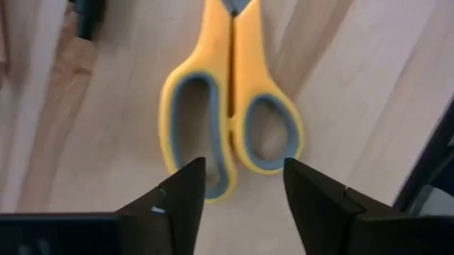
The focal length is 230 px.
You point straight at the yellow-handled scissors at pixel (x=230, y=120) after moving 0.009 m to the left and 0.019 m up.
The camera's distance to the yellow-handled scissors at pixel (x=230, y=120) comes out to 0.118 m.
